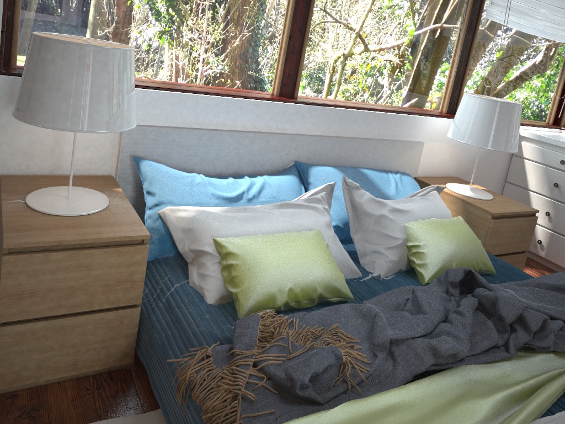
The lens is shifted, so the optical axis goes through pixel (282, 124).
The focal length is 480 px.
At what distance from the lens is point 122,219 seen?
1.68 meters

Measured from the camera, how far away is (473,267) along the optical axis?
2191 millimetres

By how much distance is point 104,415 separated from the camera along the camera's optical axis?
4.88 ft

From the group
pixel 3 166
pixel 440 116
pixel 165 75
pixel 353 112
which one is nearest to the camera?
pixel 3 166

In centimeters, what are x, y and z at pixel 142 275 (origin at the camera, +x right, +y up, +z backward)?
(-47, -51, -162)

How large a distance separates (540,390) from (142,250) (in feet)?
4.16

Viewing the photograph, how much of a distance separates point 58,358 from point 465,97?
2.39 metres

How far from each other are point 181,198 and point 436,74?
201 cm

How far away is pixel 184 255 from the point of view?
1.83m

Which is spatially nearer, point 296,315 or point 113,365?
point 296,315

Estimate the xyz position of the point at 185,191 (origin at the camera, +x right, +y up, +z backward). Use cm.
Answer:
(-40, -28, -200)

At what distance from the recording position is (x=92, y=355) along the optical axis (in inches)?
63.0

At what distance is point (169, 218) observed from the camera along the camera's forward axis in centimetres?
188

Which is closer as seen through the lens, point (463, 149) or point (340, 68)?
point (340, 68)

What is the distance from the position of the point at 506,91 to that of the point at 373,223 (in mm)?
2043

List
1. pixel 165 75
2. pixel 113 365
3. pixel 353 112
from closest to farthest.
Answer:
1. pixel 113 365
2. pixel 165 75
3. pixel 353 112

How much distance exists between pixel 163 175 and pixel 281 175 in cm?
63

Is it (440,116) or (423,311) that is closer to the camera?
(423,311)

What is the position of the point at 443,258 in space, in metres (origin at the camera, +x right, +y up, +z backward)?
(0.71, -0.58, -2.11)

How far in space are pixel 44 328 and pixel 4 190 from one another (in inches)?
21.4

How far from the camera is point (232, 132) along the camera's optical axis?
7.68ft

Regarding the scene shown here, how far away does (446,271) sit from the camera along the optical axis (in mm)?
1811

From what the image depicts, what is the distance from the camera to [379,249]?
2143 mm
